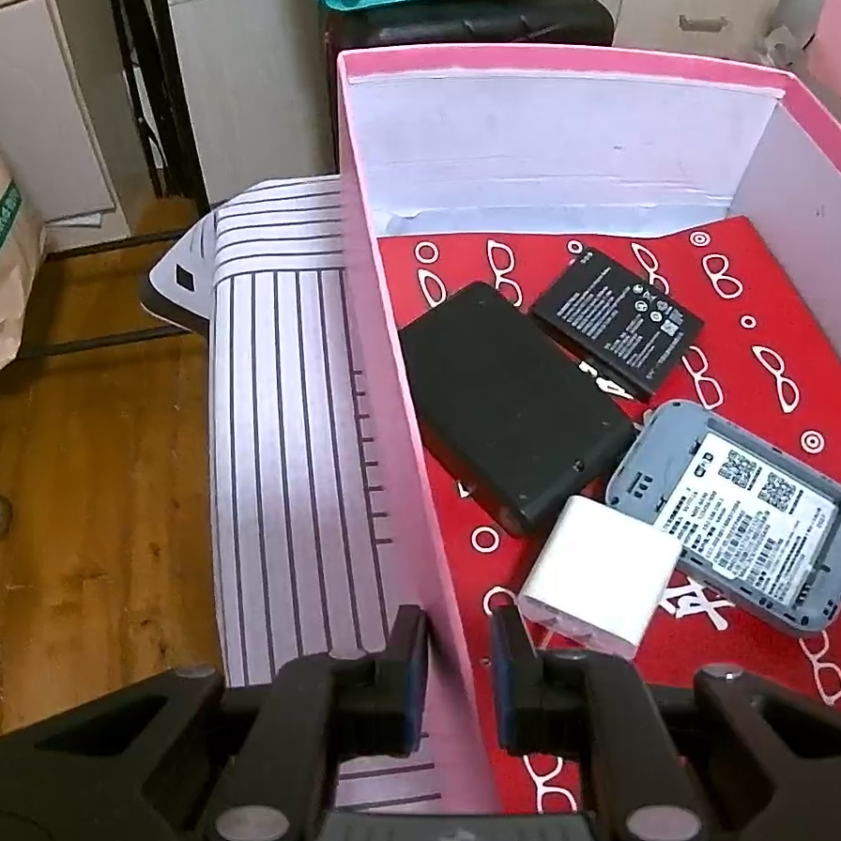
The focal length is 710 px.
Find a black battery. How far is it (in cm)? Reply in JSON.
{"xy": [613, 317], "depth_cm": 29.2}
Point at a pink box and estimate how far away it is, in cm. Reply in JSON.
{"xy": [556, 139], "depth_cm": 28.2}
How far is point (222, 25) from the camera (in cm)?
79.1
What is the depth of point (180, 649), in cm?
87.2
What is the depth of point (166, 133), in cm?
114.9
